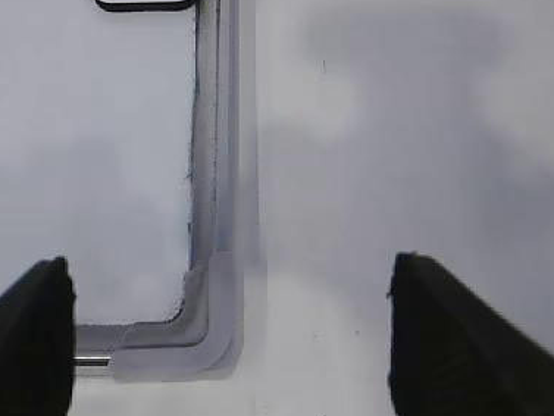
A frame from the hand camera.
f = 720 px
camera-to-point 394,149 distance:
334 millimeters
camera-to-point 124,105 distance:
334 millimeters
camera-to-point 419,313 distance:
107 millimeters
